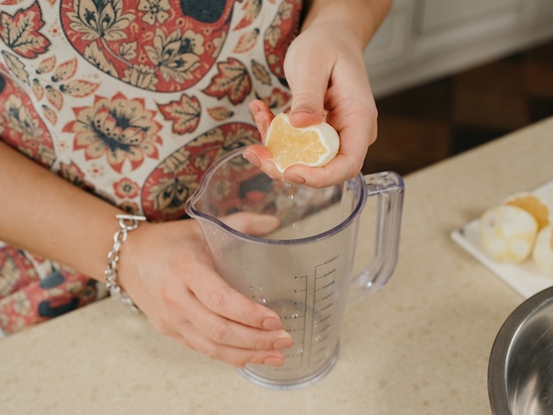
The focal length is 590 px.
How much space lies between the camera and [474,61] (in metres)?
2.64

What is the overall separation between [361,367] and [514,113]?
6.53ft

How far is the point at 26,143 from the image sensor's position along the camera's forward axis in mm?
723

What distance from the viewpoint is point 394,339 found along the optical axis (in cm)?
66

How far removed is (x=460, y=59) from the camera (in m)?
2.60

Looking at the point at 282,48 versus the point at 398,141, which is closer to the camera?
the point at 282,48

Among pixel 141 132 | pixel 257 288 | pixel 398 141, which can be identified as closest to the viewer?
pixel 257 288

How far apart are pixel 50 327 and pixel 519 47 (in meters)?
2.61

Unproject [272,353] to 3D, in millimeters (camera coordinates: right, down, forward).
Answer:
(-4, 146, 592)

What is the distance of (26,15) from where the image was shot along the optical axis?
621mm

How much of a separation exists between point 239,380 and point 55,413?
0.63ft

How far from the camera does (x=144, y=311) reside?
654mm

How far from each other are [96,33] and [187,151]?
7.2 inches

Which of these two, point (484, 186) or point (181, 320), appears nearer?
point (181, 320)

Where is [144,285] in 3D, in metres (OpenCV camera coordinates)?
(-0.14, 0.08, 0.64)

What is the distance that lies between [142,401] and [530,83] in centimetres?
236

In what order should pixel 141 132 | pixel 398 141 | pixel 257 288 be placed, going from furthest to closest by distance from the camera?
pixel 398 141 > pixel 141 132 > pixel 257 288

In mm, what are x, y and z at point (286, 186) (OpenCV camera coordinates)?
(12, -25, 692)

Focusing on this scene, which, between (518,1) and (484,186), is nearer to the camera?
(484,186)

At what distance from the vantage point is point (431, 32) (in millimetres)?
2448

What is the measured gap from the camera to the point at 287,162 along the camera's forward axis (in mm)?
550

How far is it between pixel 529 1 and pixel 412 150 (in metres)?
0.97

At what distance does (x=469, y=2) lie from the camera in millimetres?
2442
